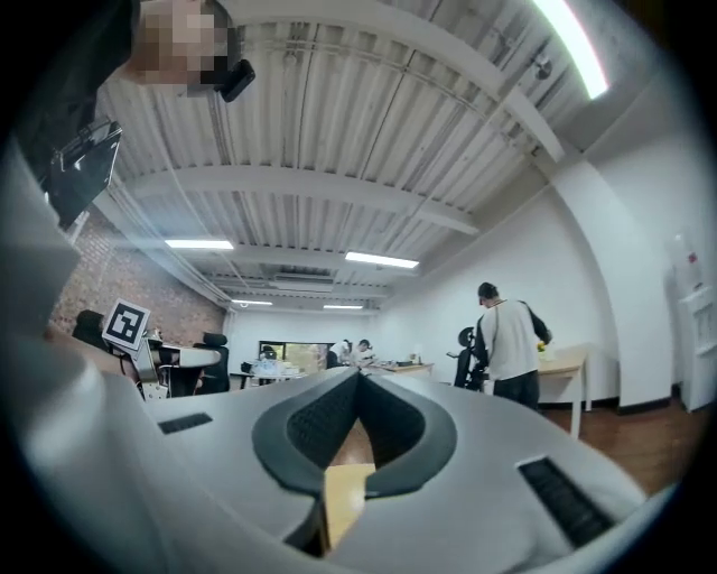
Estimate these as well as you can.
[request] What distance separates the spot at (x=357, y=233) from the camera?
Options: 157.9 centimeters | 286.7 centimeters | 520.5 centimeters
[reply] 286.7 centimeters
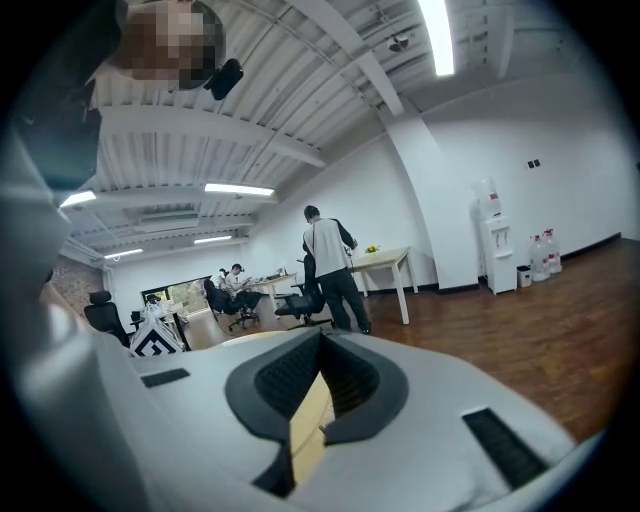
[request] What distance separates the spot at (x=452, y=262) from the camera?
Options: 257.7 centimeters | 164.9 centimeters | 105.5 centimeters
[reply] 164.9 centimeters
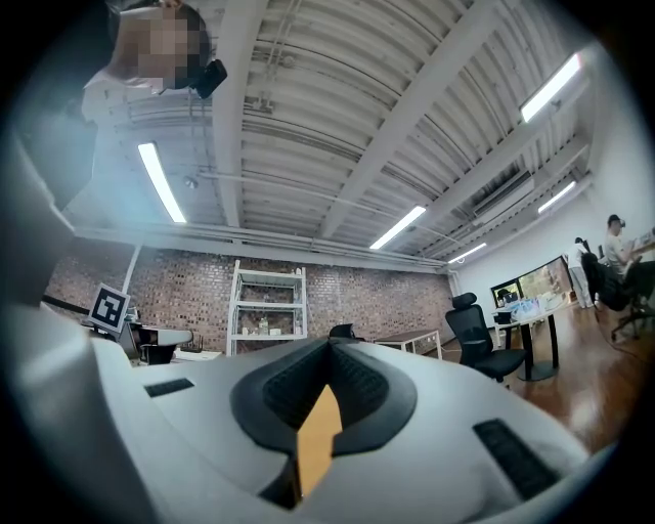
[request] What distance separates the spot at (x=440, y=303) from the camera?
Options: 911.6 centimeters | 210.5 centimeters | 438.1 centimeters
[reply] 438.1 centimeters
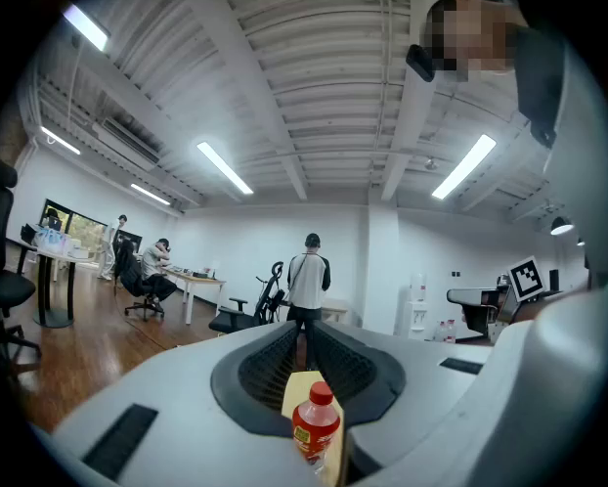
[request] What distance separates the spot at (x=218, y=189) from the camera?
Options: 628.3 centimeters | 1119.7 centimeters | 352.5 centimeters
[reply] 352.5 centimeters
